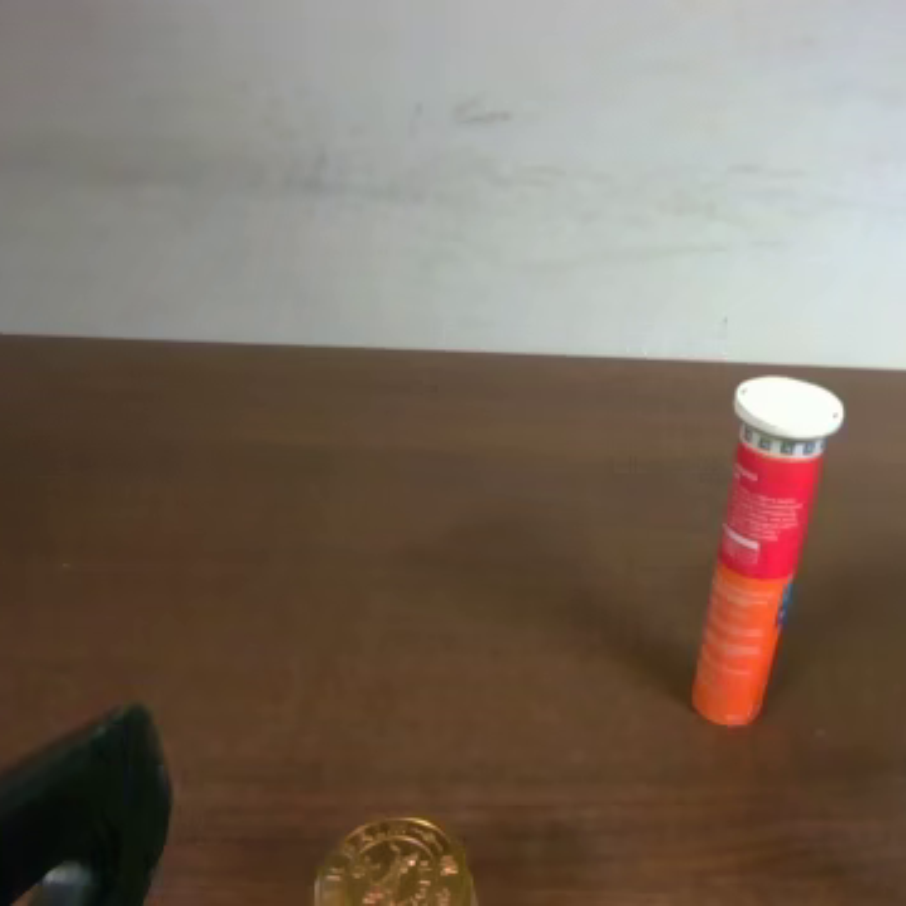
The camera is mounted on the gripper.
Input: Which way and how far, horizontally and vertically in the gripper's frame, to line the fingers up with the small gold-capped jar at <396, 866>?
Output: Left 5 cm and down 16 cm
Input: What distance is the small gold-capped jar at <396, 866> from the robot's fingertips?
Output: Around 19 cm
